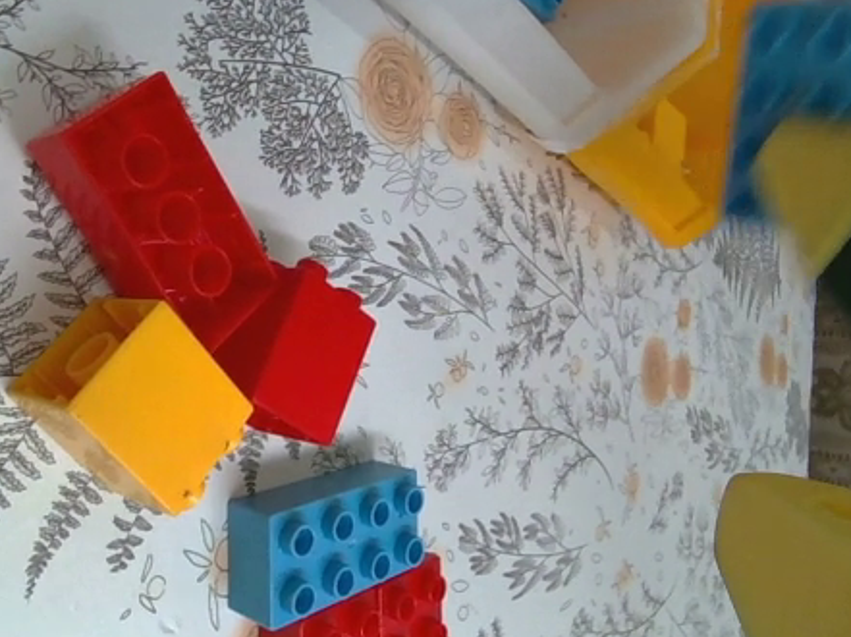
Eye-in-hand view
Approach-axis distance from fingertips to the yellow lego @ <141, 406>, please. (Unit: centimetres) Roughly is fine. 6
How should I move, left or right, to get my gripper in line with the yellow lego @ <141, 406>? left
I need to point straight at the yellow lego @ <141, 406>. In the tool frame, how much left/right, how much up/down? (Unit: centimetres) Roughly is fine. left 4, down 3
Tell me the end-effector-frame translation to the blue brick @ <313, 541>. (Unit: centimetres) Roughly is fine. left 1, down 9, forward 8
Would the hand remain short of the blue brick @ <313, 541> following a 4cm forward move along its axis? Yep.
